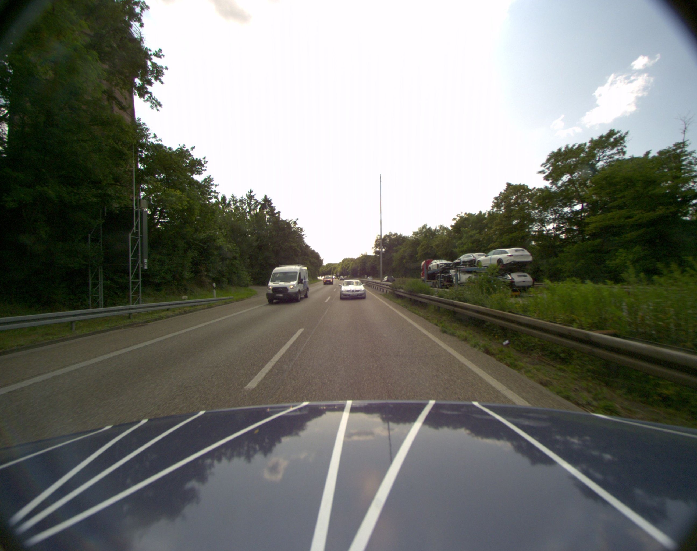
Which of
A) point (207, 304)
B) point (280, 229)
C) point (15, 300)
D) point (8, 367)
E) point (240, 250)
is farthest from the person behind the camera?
point (280, 229)

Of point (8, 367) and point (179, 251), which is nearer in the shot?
point (8, 367)

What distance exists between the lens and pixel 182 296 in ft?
54.6

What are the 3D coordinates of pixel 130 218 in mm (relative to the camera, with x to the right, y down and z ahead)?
(-10257, -2803, 11454)

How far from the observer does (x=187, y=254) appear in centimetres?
1933

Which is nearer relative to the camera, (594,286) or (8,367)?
(8,367)

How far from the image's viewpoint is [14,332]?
6215 millimetres

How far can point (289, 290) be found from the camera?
15.0 metres

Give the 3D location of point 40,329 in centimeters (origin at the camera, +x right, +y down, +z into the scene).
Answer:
(-852, 140, 674)

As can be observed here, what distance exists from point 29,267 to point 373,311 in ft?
43.3

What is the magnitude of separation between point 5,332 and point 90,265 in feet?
16.5

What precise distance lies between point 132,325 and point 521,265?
21.2 metres

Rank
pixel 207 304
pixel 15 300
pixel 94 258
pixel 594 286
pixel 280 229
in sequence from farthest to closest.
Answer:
pixel 280 229, pixel 594 286, pixel 207 304, pixel 94 258, pixel 15 300

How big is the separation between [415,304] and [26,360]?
41.2 ft

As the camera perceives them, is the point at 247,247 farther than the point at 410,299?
Yes

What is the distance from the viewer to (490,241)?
114 ft

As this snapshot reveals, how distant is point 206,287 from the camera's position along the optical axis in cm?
1999

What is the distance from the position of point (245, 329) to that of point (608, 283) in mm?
26474

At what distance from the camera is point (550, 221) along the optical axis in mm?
25000

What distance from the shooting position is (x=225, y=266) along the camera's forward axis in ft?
76.4

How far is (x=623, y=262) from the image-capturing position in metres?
17.3

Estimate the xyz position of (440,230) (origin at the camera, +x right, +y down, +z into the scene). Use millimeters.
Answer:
(23121, -11980, 62111)

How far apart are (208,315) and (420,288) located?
10133 millimetres
